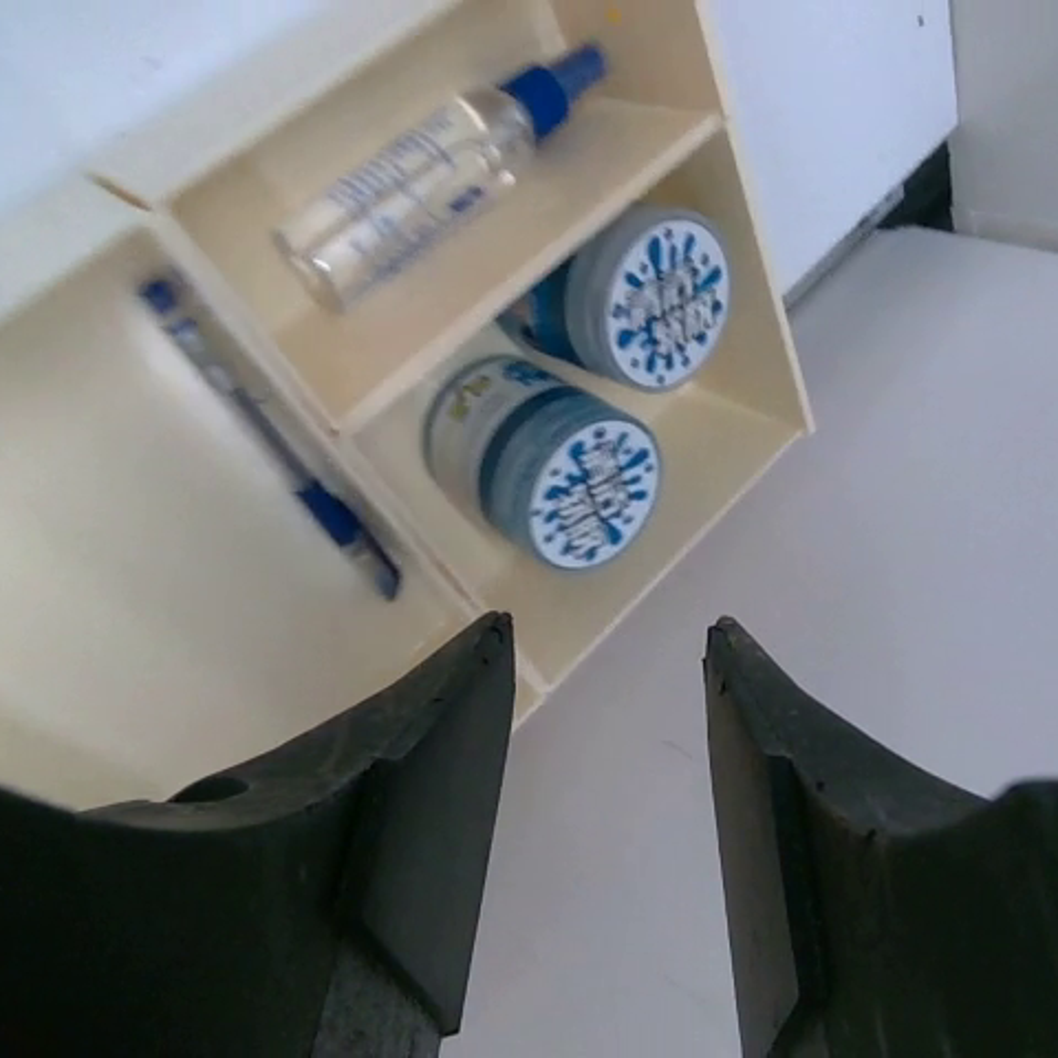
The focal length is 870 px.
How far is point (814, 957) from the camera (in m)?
0.061
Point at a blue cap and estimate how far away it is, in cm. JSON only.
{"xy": [545, 89], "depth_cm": 29.1}
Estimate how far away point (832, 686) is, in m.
0.372
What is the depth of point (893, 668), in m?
0.368
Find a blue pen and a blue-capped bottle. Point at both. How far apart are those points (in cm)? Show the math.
Blue pen: at (164, 292), depth ≈ 25.6 cm
Blue-capped bottle: at (441, 170), depth ≈ 27.8 cm
Difference across the image ≈ 9.0 cm
Depth difference = 27.8 - 25.6 = 2.2 cm
Straight-line distance = √(difference across the image² + depth difference²) = √(9.0² + 2.2²) = 9.3 cm
